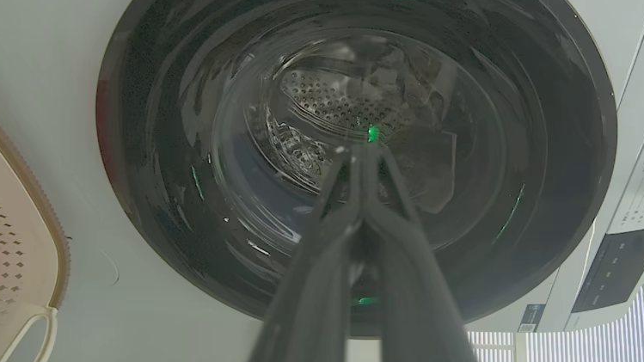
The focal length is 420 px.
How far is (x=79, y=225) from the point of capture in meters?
0.584

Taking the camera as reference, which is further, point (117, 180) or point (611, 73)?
point (117, 180)

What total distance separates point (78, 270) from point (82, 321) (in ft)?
0.433

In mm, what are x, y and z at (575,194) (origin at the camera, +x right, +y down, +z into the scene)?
(248, 15, 390)

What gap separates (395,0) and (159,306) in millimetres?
551

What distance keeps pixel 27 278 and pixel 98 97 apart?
0.260 m

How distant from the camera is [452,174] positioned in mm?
458

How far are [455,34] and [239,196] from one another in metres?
0.295

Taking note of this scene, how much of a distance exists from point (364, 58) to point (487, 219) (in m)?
0.220

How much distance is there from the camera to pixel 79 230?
59.0 cm

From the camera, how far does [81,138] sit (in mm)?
494

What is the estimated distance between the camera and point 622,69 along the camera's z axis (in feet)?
1.133

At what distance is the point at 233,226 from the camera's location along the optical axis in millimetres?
506

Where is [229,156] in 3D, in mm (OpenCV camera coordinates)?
(-100, -27, 477)

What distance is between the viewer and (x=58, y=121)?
1.594 feet

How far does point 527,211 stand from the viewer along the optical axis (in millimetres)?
423

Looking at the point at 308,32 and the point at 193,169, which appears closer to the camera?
the point at 308,32

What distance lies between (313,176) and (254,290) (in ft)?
0.506

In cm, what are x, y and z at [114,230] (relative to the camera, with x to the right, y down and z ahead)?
(-26.0, 6.0, 57.6)

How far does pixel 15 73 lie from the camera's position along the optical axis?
459 mm
